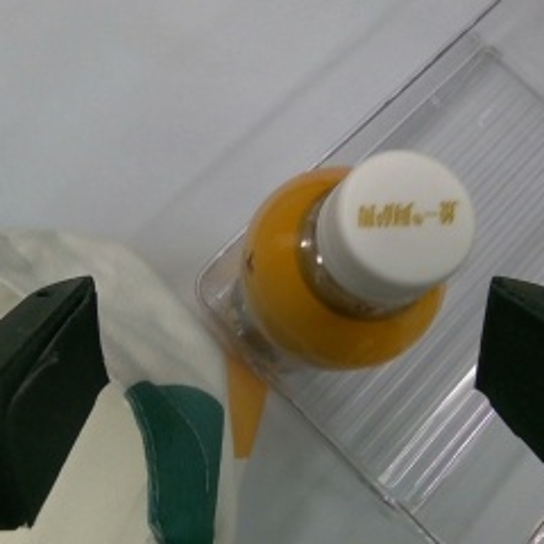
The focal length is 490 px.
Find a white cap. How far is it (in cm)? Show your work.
Pixel: (395, 221)
Edge pixels: (341, 283), (451, 172)
Apparent span = √((451 − 341)² + (283 − 172)²) = 156 px
True span ≈ 3.2 cm
Distance from the camera = focal length × true span ÷ apparent span = 490 × 3.2 ÷ 156 = 10.1 cm
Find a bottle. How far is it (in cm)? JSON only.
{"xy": [361, 232], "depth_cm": 9.6}
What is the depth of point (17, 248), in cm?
16.2
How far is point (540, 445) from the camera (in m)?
0.082
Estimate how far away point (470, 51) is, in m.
0.308
